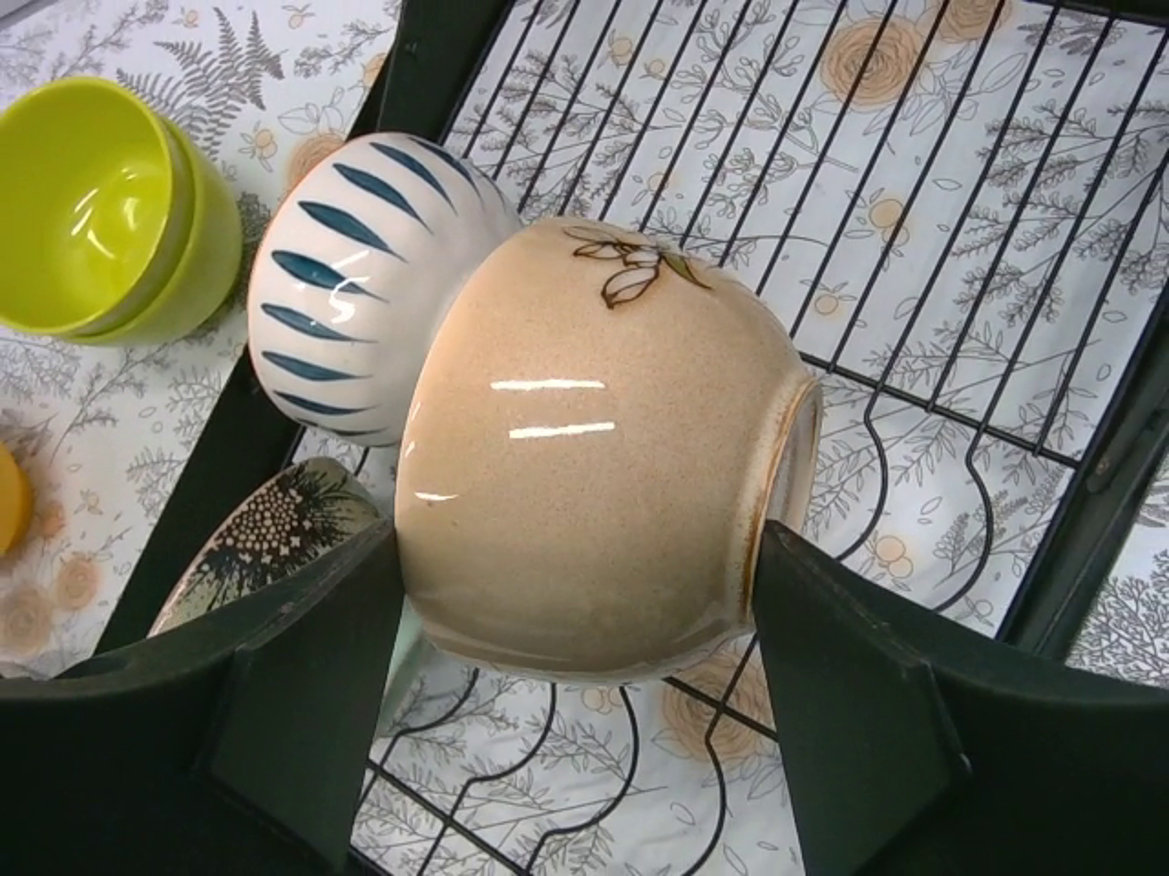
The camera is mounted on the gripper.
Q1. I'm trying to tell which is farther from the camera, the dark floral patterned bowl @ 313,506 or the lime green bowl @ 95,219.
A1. The lime green bowl.

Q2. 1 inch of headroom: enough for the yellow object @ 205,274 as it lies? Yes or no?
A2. No.

